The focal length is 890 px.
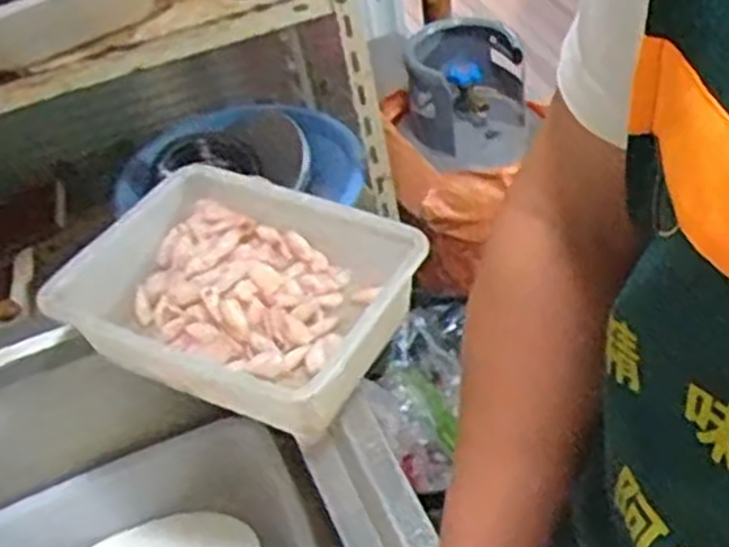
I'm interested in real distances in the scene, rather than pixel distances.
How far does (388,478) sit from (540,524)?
29.7 cm

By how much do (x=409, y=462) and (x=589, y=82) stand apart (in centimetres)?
97.4

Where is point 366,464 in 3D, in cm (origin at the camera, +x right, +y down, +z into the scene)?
(0.6, 16.3, 76.8)

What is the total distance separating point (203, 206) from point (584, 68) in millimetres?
606

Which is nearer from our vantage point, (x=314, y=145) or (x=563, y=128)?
(x=563, y=128)

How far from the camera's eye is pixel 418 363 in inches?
52.03

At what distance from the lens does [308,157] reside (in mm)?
1316

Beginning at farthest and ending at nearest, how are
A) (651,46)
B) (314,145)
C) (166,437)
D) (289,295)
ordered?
(314,145)
(166,437)
(289,295)
(651,46)

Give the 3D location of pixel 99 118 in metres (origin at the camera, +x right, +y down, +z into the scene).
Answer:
(-0.333, -0.203, 1.257)

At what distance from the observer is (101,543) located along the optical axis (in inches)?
39.20

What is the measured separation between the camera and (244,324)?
2.734ft

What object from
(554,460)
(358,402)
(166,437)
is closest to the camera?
(554,460)

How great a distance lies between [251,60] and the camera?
1371mm

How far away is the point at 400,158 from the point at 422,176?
0.160ft

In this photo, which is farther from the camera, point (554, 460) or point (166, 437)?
point (166, 437)

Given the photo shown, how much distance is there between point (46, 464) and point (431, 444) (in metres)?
0.52

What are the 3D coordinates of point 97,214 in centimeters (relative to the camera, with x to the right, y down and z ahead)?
(-36.4, -8.3, 135.9)

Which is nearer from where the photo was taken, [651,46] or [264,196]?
[651,46]

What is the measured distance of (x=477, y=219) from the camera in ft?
4.59

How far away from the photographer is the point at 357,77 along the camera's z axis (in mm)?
1131

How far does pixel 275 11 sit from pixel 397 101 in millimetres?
504

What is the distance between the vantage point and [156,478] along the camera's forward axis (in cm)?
100.4

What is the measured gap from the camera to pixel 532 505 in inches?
18.00
